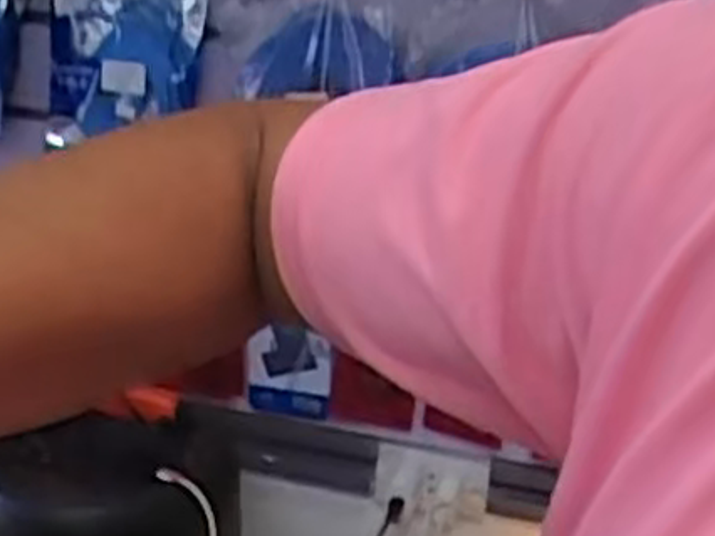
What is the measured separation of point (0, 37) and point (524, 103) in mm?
893

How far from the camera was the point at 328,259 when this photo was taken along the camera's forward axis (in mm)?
355

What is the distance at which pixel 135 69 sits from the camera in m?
1.150

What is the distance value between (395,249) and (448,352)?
3.5cm

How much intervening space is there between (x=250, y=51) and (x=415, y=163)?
0.814 m

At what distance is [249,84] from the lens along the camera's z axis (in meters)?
1.117

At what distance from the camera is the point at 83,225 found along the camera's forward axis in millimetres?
359

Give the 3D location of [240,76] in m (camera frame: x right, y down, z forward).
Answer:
(-0.110, -0.180, 1.107)

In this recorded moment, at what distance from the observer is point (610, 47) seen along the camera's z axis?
1.025ft

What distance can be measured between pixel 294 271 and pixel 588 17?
2.524 ft

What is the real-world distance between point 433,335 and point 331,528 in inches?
36.34

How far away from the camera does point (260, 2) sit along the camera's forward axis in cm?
111.8

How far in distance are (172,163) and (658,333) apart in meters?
0.181

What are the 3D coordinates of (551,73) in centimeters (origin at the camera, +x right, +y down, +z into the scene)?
(5.5, -5.5, 33.5)

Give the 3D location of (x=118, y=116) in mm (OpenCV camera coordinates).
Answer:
(-237, -150, 1168)

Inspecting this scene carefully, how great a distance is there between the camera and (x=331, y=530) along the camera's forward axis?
123.7 cm

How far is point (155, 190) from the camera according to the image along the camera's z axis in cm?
37.7

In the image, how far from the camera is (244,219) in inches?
15.34
